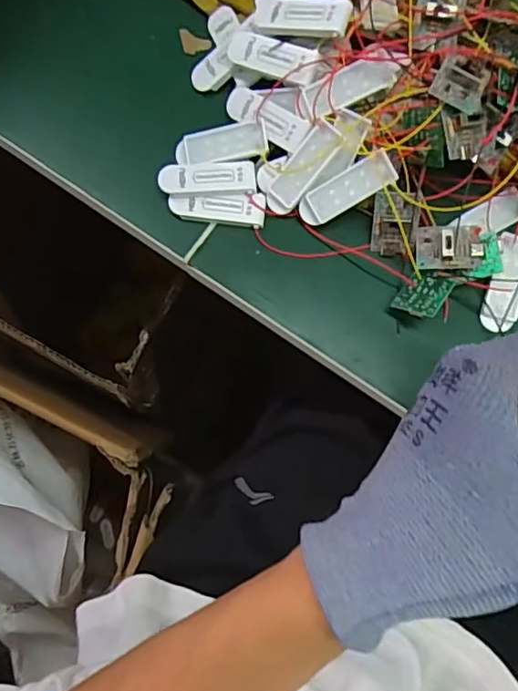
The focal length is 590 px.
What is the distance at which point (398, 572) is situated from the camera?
0.191 m

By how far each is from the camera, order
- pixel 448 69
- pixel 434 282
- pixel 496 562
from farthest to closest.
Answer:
1. pixel 434 282
2. pixel 448 69
3. pixel 496 562

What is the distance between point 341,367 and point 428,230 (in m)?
0.095

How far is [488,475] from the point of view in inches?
7.24

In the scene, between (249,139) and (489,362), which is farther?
(249,139)

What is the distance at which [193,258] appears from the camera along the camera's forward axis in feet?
1.142

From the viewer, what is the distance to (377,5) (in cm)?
32.0

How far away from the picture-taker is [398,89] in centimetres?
32.4

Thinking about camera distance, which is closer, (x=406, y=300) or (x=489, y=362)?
(x=489, y=362)

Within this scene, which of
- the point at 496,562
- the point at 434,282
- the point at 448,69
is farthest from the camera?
the point at 434,282

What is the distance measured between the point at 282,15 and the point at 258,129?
0.210 feet

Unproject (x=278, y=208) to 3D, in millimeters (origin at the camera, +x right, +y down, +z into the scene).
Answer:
(12, -82, 349)

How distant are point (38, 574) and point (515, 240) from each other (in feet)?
1.782

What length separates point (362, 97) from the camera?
332 millimetres

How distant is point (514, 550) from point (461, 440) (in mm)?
36

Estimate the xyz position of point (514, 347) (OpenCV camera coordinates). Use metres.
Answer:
(0.084, 0.001, 0.194)

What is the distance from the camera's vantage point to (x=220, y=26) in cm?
36.7

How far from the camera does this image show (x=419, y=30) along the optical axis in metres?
0.319

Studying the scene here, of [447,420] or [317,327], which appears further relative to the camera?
[317,327]

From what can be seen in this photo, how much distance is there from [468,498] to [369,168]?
0.697 ft

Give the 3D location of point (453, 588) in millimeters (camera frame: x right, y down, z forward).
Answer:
(61, 76, 185)

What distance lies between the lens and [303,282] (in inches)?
13.80
